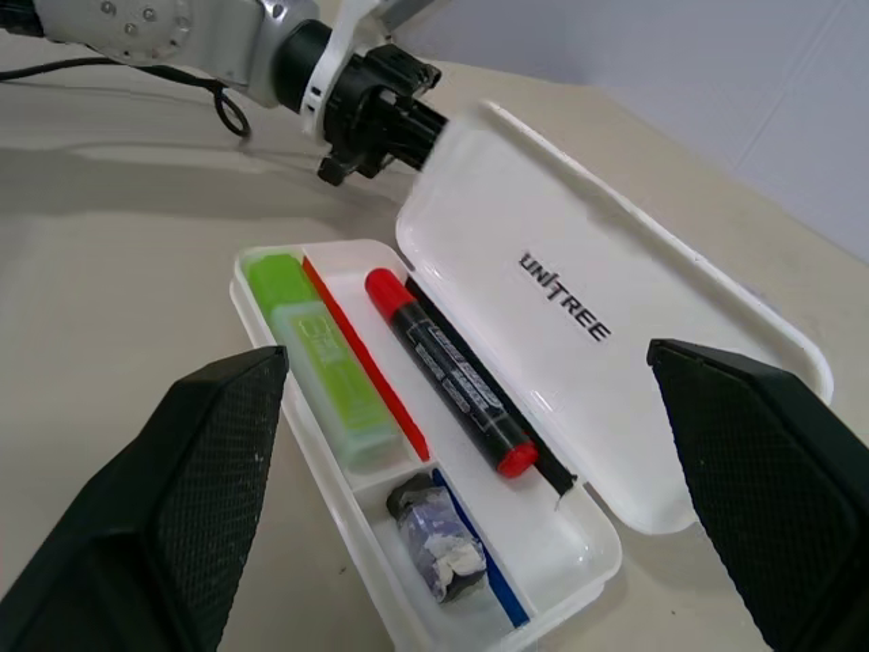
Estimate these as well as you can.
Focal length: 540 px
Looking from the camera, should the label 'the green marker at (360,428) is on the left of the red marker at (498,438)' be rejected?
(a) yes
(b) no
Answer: b
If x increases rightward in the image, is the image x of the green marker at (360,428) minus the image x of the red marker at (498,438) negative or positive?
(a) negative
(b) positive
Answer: a
